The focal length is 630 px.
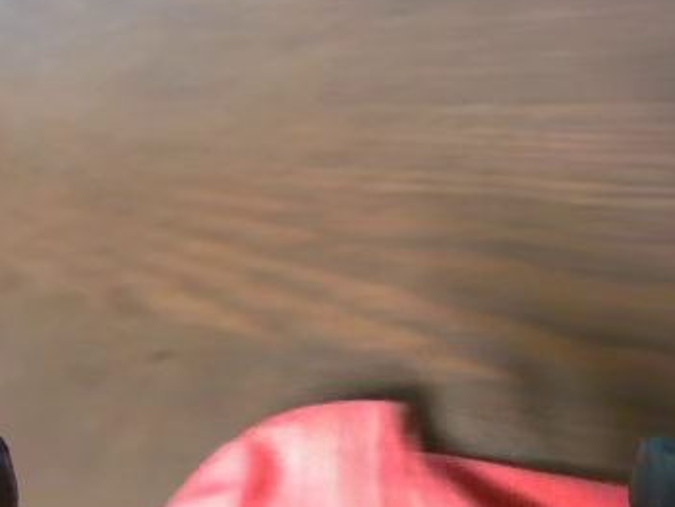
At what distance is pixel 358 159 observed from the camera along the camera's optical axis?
30.2cm

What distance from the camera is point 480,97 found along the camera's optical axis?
0.969 feet

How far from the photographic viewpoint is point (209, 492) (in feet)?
0.75

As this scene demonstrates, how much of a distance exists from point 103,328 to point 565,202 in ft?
0.73

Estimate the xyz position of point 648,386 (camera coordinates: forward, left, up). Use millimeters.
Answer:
(216, -106, -45)

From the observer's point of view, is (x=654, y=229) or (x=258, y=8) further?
(x=258, y=8)

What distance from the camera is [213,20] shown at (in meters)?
0.39

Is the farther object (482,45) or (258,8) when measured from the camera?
(258,8)

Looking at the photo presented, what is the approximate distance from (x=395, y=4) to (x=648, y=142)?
0.16 meters

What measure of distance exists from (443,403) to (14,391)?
214mm

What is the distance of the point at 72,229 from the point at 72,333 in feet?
0.22

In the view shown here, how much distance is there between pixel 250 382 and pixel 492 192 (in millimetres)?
131

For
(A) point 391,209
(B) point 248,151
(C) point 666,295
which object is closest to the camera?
(C) point 666,295

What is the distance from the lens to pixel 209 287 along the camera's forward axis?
296mm

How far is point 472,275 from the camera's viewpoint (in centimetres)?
25.5

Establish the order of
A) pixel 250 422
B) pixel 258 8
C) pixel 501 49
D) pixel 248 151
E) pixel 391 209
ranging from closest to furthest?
pixel 250 422, pixel 391 209, pixel 501 49, pixel 248 151, pixel 258 8

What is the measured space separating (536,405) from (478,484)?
0.04m

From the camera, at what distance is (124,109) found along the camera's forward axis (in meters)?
0.38

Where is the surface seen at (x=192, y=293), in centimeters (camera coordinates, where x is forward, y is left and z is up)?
(29.8, 6.9, -1.9)

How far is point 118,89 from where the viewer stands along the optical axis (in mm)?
393

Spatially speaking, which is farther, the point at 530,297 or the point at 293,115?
the point at 293,115

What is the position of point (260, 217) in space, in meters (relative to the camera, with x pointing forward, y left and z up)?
(0.306, 0.038, 0.017)

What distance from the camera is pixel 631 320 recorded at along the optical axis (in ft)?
0.75
